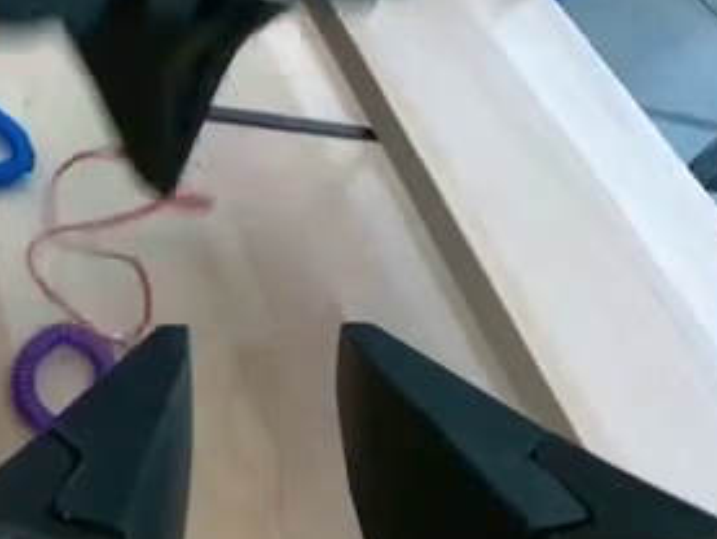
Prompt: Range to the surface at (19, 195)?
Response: The camera is 14.7 inches from the surface at (19, 195).

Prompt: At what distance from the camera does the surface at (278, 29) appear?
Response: Around 23.9 inches.

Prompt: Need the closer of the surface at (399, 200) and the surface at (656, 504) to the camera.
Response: That would be the surface at (656, 504).

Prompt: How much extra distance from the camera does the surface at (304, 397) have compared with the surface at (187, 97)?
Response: That's about 6.0 inches.

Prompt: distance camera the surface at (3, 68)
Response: Around 16.4 inches.

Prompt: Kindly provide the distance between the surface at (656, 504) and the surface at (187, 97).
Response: It's about 8.6 inches.

